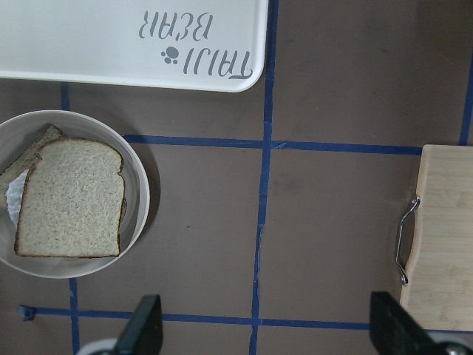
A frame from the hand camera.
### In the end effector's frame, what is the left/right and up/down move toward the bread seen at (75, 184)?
0.203m left, 0.028m up

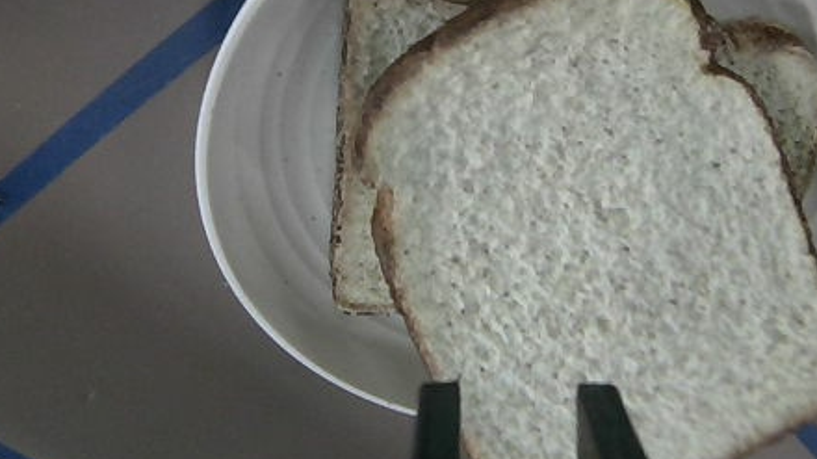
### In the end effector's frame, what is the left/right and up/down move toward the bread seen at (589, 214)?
0.020m right, 0.034m up

